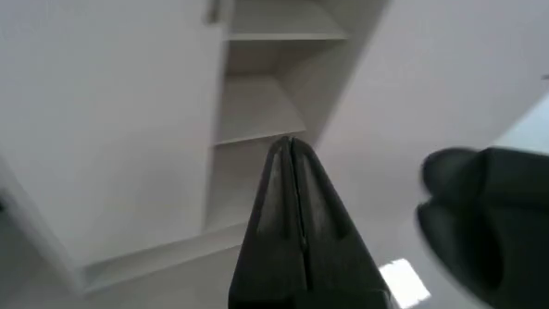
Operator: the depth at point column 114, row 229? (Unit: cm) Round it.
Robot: About 42 cm.
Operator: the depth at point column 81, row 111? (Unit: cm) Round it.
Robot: About 28 cm.
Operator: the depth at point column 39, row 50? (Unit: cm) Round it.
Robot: About 23 cm.
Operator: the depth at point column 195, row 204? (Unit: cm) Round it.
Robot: About 46 cm.
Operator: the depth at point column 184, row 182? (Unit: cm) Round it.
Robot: About 42 cm.
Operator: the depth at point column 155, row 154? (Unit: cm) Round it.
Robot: About 36 cm.
